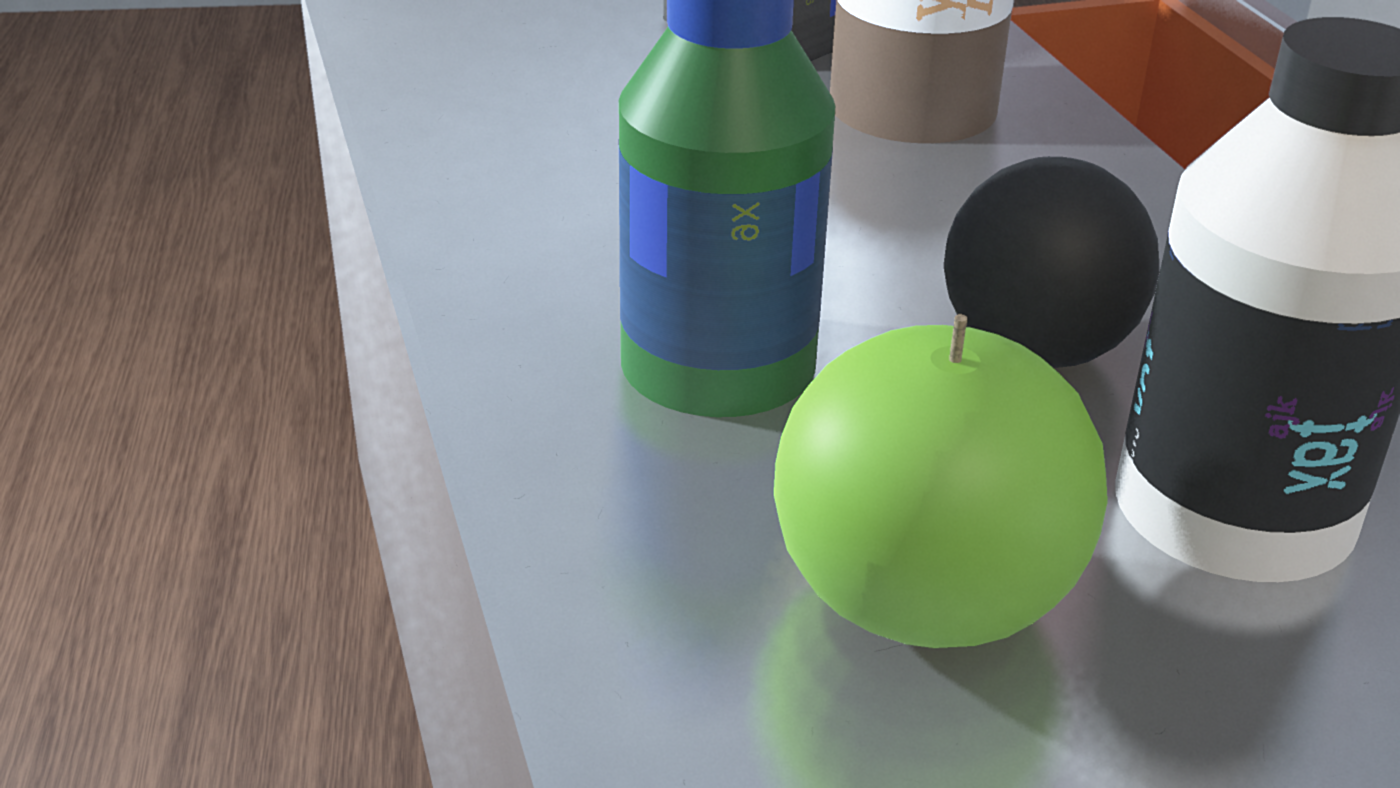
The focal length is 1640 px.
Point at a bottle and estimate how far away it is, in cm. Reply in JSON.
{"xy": [1277, 322], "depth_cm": 34.2}
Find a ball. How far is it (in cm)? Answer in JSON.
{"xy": [1053, 259], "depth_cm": 41.3}
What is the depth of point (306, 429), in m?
0.833
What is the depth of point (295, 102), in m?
1.144
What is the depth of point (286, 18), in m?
1.264
